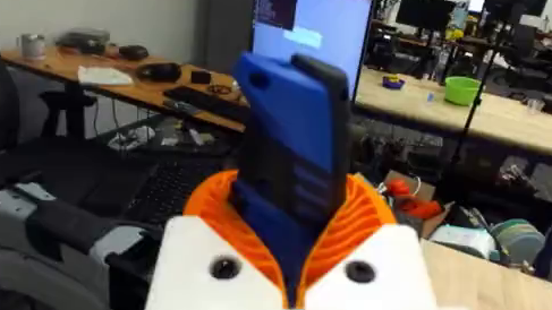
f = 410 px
- camera-to-surface at (499, 209) distance: 215.6 centimeters
- true distance the surface at (534, 242) to the surface at (153, 218): 90.5 centimeters
- the surface at (150, 277) distance to camera: 37.1 centimeters
- measured depth of the surface at (534, 242): 102.0 centimeters
